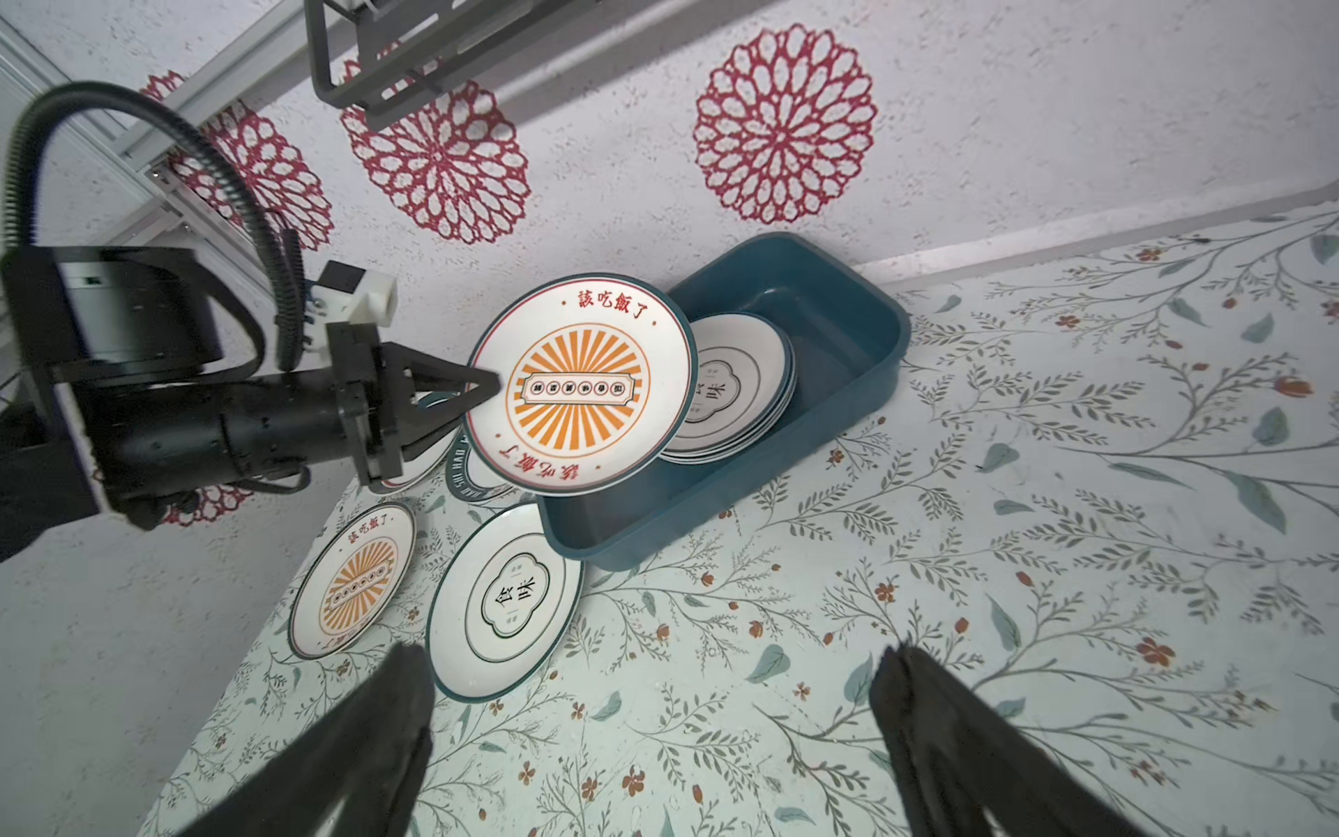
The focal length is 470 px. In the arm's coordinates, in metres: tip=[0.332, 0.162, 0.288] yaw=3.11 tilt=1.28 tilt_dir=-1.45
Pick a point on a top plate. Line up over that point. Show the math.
Top plate: pixel (588, 350)
Where the gripper would land: (862, 816)
Gap right in the image ~ -0.110 m
Gap up in the image ~ 0.262 m
Image right, in the arm's axes = (cos(yaw), sin(yaw)) = (cos(3.11), sin(3.11)) = (-1.000, 0.032)
Image up, in the arm's axes = (-sin(yaw), cos(yaw)) = (-0.032, -1.000)
Move = gap right * image right + gap up * image up = -0.110 * (-1.000, 0.032) + 0.262 * (-0.032, -1.000) = (0.102, -0.266) m
Target = tip + move = (0.332, 0.162) + (0.102, -0.266) = (0.434, -0.104) m
Length of the move = sqrt(0.102**2 + (-0.266)**2) = 0.285 m
Already lined up (within 0.02 m)? 0.285 >= 0.02, so no
